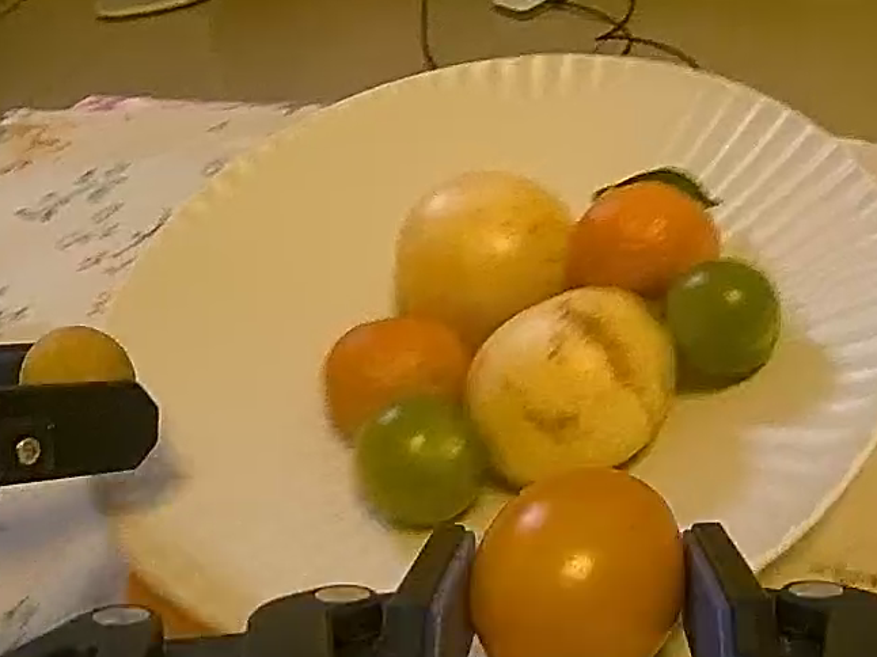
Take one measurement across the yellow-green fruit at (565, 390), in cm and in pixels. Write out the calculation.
Physical size: about 4.6 cm
Edges: (478, 429), (670, 344)
Apparent size = sqrt((670 - 478)^2 + (429 - 344)^2) = 210 px
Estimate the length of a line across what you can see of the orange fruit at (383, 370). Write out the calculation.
Physical size: about 3.6 cm
Edges: (325, 390), (463, 345)
Apparent size = sqrt((463 - 325)^2 + (390 - 345)^2) = 145 px
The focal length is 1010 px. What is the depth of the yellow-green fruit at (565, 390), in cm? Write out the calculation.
Distance = focal length * physical size / apparent size = 1010 * 4.6 / 210 = 22.1 cm
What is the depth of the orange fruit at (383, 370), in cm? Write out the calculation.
Distance = focal length * physical size / apparent size = 1010 * 3.6 / 145 = 25.1 cm
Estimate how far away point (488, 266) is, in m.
0.255
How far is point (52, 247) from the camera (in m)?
0.355
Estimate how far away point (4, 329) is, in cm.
32.1
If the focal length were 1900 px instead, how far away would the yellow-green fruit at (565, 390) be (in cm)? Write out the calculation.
Distance = focal length * physical size / apparent size = 1900 * 4.6 / 210 = 41.6 cm
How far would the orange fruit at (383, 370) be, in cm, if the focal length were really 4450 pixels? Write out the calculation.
Distance = focal length * physical size / apparent size = 4450 * 3.6 / 145 = 110.5 cm
